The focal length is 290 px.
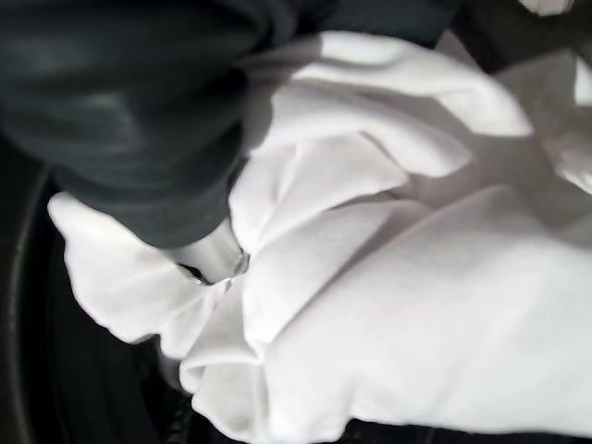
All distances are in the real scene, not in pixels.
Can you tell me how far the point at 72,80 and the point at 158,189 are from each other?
2.5 centimetres

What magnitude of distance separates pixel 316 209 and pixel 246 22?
4.3 cm

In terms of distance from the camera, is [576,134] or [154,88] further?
[576,134]

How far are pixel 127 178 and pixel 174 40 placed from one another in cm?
3.1

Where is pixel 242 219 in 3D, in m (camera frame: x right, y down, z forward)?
(-0.010, -0.004, 0.076)

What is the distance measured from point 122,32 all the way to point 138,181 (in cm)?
3.0

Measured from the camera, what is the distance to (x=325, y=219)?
73 millimetres

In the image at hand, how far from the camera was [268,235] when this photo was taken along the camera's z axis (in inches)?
3.01

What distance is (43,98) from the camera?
0.175ft

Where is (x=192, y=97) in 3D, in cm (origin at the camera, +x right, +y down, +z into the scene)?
(-1.9, -2.9, 6.1)

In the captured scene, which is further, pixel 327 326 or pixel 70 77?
pixel 327 326

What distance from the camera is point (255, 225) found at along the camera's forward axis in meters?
0.08

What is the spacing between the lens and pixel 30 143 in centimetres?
6.3

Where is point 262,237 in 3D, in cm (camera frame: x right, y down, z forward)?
(-0.5, 0.0, 7.8)

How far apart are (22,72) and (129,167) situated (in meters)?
0.02

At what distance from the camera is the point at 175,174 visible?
68mm

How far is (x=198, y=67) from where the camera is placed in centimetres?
5.9

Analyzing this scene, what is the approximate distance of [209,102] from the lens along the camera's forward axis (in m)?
0.06

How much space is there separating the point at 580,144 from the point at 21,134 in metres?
0.15

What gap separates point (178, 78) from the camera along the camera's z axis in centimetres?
5.7
